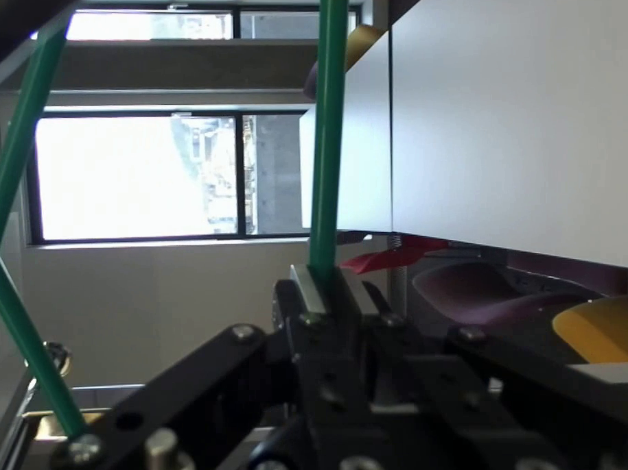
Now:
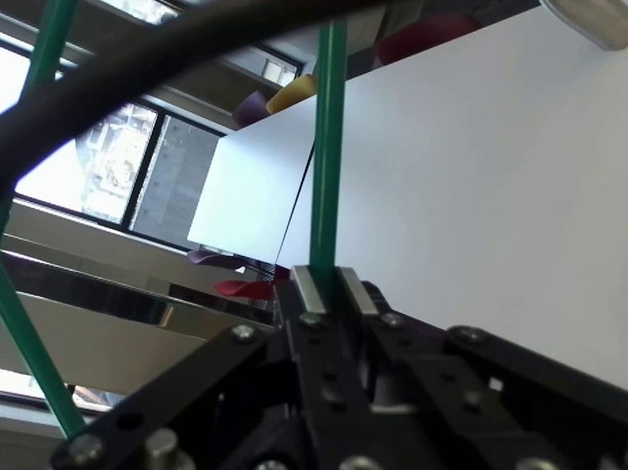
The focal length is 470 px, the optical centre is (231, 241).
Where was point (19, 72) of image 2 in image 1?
[106, 132]
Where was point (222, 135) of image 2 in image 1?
[302, 112]
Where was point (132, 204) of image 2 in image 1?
[241, 208]
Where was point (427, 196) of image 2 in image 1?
[531, 115]
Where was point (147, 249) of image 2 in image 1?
[269, 247]
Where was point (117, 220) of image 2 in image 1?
[234, 227]
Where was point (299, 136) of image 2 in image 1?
[376, 87]
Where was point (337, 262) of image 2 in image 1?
[454, 213]
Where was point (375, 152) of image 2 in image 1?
[458, 82]
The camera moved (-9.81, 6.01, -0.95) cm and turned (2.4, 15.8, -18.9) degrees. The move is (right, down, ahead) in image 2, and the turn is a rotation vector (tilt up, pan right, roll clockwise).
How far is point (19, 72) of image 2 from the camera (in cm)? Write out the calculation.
Match in image 1: (106, 132)
Lens distortion: small
Corrected for the turn = (106, 132) rotated by (-2.4, -15.8, 18.9) degrees = (3, 81)
Parallax in x = 3 - 19 = -16 px
Pixels from centre = 3 - 231 = -228 px
Depth = (focal length * move right - pixels from centre * move ahead) / parallax = (470 * (-9.81) - (-228) * (-0.95)) / (-16) = (-4610.7 - 216.6) / (-16) = -4827.3 / (-16) = 301.7 cm
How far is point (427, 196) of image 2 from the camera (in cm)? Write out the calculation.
Match in image 1: (531, 115)
Lens distortion: small
Corrected for the turn = (531, 115) rotated by (-2.4, -15.8, 18.9) degrees = (390, 221)
Parallax in x = 390 - 427 = -37 px
Pixels from centre = 390 - 231 = 159 px
Depth = (focal length * move right - pixels from centre * move ahead) / parallax = (470 * (-9.81) - 159 * (-0.95)) / (-37) = (-4610.7 - (-151.05)) / (-37) = -4459.65 / (-37) = 120.5 cm
